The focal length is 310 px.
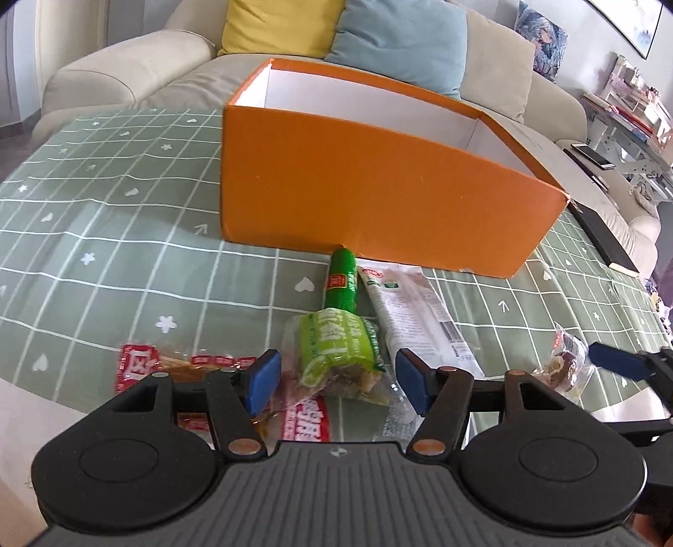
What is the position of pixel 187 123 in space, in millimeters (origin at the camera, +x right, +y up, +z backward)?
(-223, 235, -387)

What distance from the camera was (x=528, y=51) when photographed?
838 millimetres

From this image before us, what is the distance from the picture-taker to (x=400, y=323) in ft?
0.649

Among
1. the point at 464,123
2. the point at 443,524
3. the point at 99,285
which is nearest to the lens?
the point at 443,524

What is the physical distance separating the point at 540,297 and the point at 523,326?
64 mm

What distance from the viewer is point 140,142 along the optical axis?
333 millimetres

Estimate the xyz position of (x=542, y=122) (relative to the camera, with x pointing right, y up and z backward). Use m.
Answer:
(0.926, 0.718, -1.059)

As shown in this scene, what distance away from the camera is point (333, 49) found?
0.795 meters

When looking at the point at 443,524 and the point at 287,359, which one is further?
the point at 287,359

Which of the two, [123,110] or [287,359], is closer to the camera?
[287,359]

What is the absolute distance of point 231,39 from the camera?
0.757 metres

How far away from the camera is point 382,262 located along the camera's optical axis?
0.270m

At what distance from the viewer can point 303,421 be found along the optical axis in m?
0.157

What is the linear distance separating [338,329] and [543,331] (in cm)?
23.2

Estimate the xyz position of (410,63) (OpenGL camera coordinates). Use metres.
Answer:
(0.226, 0.672, -0.783)

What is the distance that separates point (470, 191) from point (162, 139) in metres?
0.381

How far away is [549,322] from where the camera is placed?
277 millimetres

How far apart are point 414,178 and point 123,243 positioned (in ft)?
0.793

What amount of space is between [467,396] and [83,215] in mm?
340

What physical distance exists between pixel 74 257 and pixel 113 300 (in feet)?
0.235

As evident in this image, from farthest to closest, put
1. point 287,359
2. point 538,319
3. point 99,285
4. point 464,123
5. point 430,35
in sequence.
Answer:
point 430,35
point 464,123
point 538,319
point 99,285
point 287,359

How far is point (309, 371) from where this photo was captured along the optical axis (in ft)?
0.507

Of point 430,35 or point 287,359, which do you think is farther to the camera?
point 430,35
